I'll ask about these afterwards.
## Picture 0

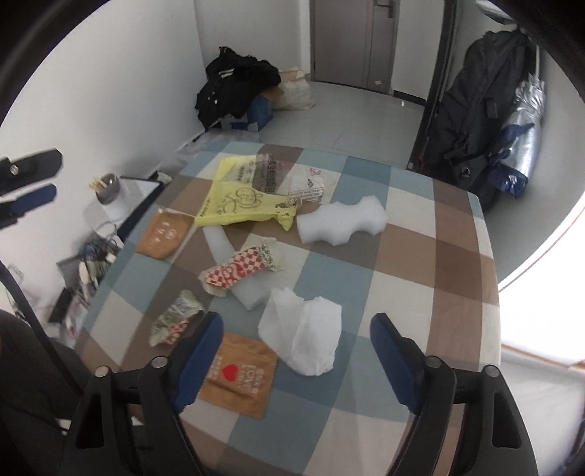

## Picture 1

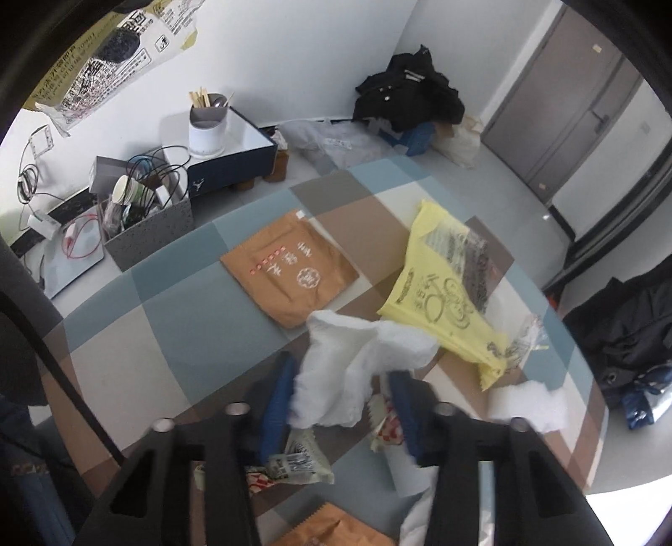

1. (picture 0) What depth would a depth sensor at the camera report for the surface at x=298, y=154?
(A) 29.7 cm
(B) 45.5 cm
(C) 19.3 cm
A
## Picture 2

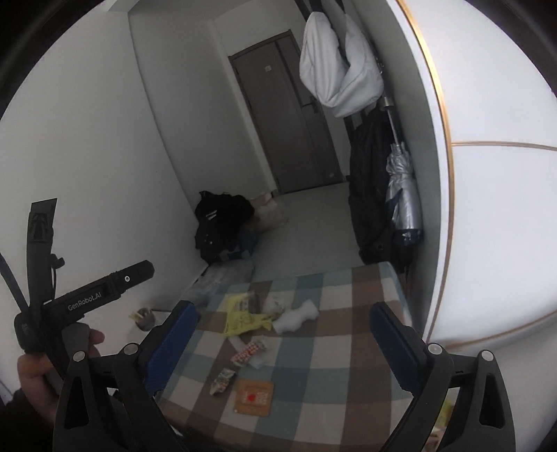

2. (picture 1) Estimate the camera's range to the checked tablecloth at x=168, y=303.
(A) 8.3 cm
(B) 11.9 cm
B
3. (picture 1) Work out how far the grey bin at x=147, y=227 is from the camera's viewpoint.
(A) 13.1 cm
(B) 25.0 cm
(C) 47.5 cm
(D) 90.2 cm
C
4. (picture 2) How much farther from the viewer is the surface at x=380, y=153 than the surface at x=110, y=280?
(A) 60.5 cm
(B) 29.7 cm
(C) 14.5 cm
B
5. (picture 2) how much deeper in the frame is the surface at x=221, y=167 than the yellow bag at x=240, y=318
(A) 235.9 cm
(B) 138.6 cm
B
